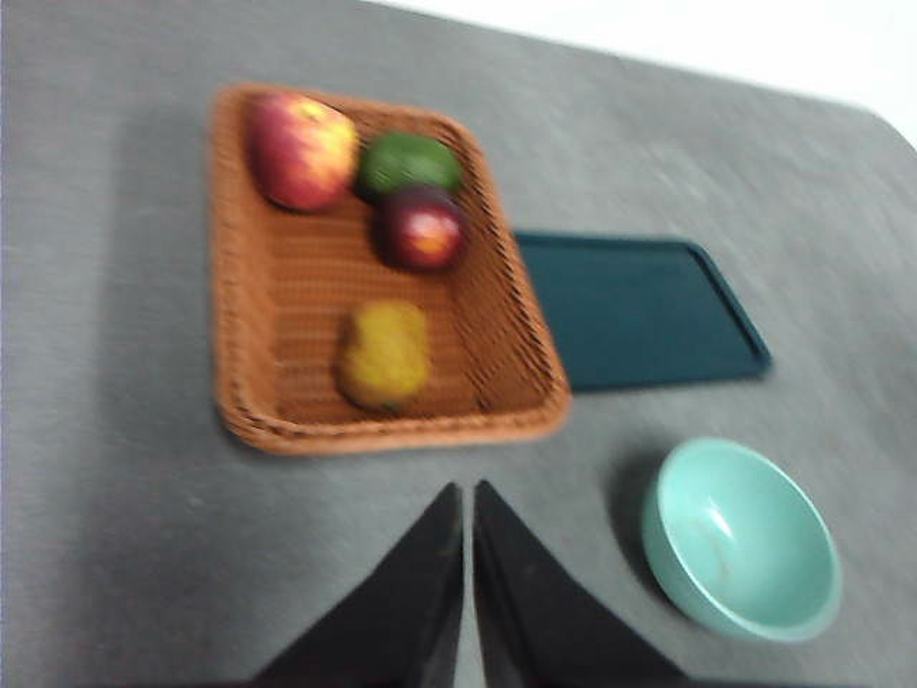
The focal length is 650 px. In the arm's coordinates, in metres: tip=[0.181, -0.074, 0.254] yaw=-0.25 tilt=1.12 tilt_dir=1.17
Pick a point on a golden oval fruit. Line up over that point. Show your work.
Golden oval fruit: at (384, 354)
Where the gripper would land: below the image
Error right in the image ~ 0.003 m
Error up in the image ~ 0.186 m
Image right, in the arm's axes = (cos(yaw), sin(yaw)) = (cos(-0.25), sin(-0.25)) = (0.969, -0.247)
Image up, in the arm's axes = (-sin(yaw), cos(yaw)) = (0.247, 0.969)
Move = error right * image right + error up * image up = 0.003 * (0.969, -0.247) + 0.186 * (0.247, 0.969) = (0.049, 0.179) m
Goal = tip + move = (0.181, -0.074) + (0.049, 0.179) = (0.230, 0.105) m
Distance to move = sqrt(0.049**2 + 0.179**2) = 0.186 m
Already lined up (within 0.02 m)? 0.186 >= 0.02, so no
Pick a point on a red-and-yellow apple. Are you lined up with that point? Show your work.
Red-and-yellow apple: at (303, 151)
Where the gripper would land: below the image
Error right in the image ~ -0.069 m
Error up in the image ~ 0.325 m
Image right, in the arm's axes = (cos(yaw), sin(yaw)) = (cos(-0.25), sin(-0.25)) = (0.969, -0.247)
Image up, in the arm's axes = (-sin(yaw), cos(yaw)) = (0.247, 0.969)
Move = error right * image right + error up * image up = -0.069 * (0.969, -0.247) + 0.325 * (0.247, 0.969) = (0.013, 0.332) m
Goal = tip + move = (0.181, -0.074) + (0.013, 0.332) = (0.194, 0.258) m
Distance to move = sqrt(0.013**2 + 0.332**2) = 0.332 m
Lined up (within 0.02 m)? 0.332 >= 0.02, so no
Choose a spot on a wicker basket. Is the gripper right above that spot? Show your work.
Wicker basket: at (274, 317)
Where the gripper would land: below the image
Error right in the image ~ -0.064 m
Error up in the image ~ 0.230 m
Image right, in the arm's axes = (cos(yaw), sin(yaw)) = (cos(-0.25), sin(-0.25)) = (0.969, -0.247)
Image up, in the arm's axes = (-sin(yaw), cos(yaw)) = (0.247, 0.969)
Move = error right * image right + error up * image up = -0.064 * (0.969, -0.247) + 0.230 * (0.247, 0.969) = (-0.005, 0.239) m
Goal = tip + move = (0.181, -0.074) + (-0.005, 0.239) = (0.176, 0.165) m
Distance to move = sqrt((-0.005)**2 + 0.239**2) = 0.239 m
Lined up (within 0.02 m)? 0.239 >= 0.02, so no
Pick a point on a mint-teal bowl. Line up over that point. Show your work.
Mint-teal bowl: at (741, 561)
Where the gripper would land: below the image
Error right in the image ~ 0.263 m
Error up in the image ~ 0.126 m
Image right, in the arm's axes = (cos(yaw), sin(yaw)) = (cos(-0.25), sin(-0.25)) = (0.969, -0.247)
Image up, in the arm's axes = (-sin(yaw), cos(yaw)) = (0.247, 0.969)
Move = error right * image right + error up * image up = 0.263 * (0.969, -0.247) + 0.126 * (0.247, 0.969) = (0.286, 0.057) m
Goal = tip + move = (0.181, -0.074) + (0.286, 0.057) = (0.467, -0.017) m
Distance to move = sqrt(0.286**2 + 0.057**2) = 0.292 m
Already lined up (within 0.02 m)? 0.292 >= 0.02, so no
